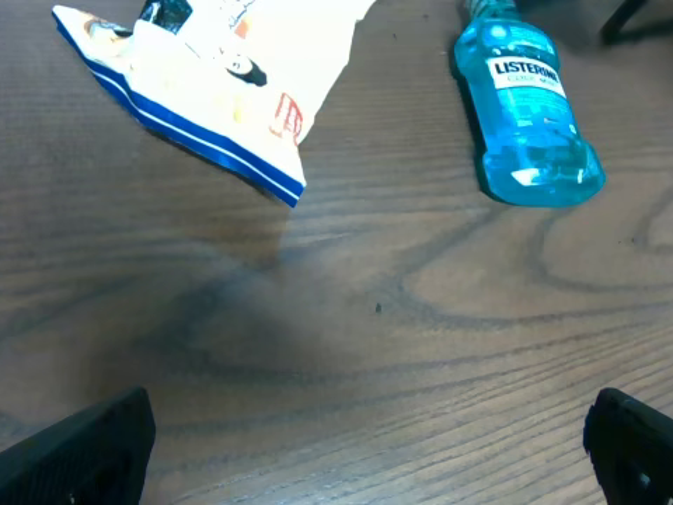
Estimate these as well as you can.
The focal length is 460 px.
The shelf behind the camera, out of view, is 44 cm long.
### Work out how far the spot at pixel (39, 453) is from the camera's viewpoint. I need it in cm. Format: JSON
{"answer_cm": 7.1}

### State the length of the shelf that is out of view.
The shelf is 44 cm long.

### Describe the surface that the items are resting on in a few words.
Dark brown wood grain surface

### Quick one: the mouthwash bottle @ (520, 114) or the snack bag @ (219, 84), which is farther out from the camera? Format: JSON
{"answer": "mouthwash bottle"}

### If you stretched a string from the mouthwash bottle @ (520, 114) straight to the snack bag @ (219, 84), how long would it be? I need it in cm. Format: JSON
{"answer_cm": 17.2}

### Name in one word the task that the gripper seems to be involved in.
Grasping

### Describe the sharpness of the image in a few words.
Slightly soft focus

